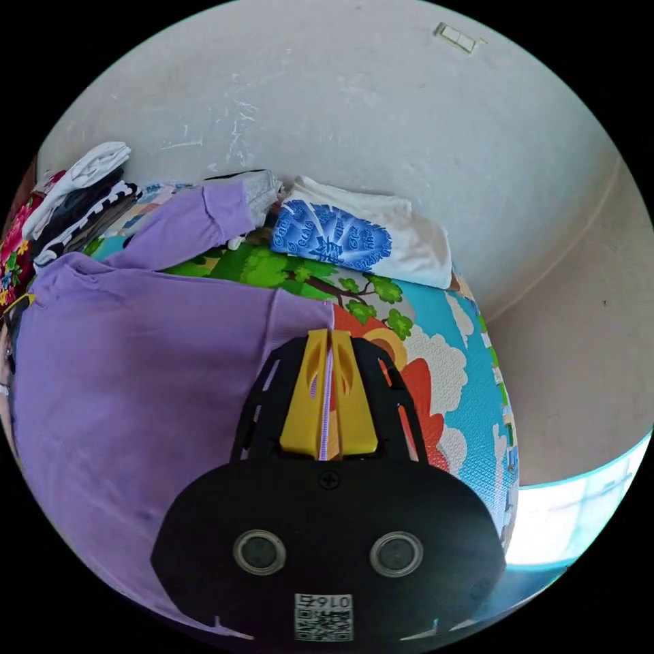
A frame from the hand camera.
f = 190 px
Distance of the surface at [192, 208] from camera < 59 cm? Yes or no?
Yes

The surface at [310, 432] or the surface at [291, 291]: which one is nearer the camera?
The surface at [310, 432] is nearer.

What is the distance between the camera and the surface at [430, 178]?
Approximately 45.5 cm.

What depth would a depth sensor at the camera report for the surface at [248, 259]?
31.9 cm or so.

Please report the distance between the lens and the surface at [379, 388].
I'd estimate 7.8 cm.

